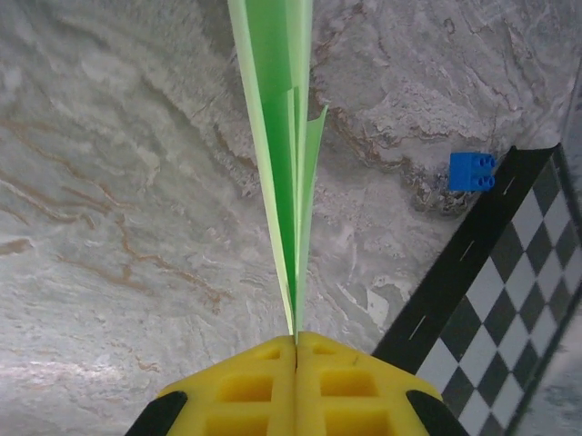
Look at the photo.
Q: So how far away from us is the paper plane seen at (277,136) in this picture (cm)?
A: 8.9 centimeters.
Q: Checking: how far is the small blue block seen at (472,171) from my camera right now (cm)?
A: 29.2 centimeters.
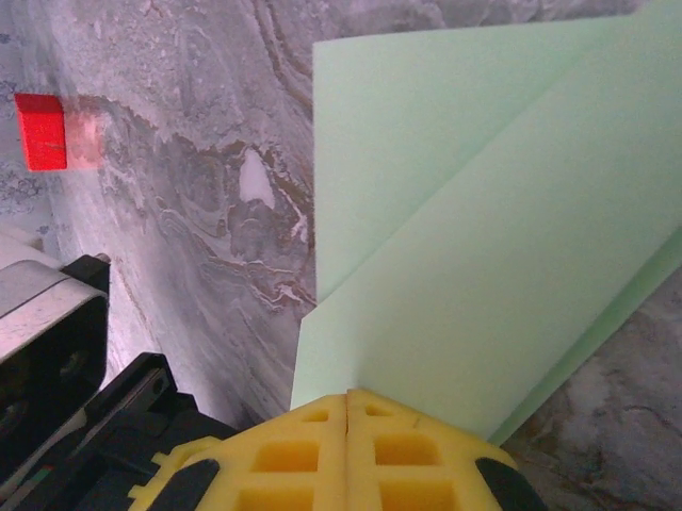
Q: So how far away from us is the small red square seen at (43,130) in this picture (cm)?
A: 35.3 centimeters.
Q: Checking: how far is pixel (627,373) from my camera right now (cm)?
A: 6.2 centimeters.
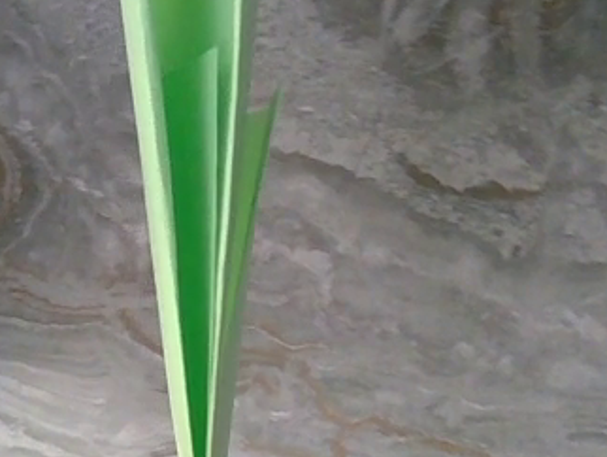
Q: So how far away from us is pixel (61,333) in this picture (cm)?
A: 25.3 centimeters.
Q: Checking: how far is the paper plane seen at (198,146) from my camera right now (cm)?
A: 8.8 centimeters.
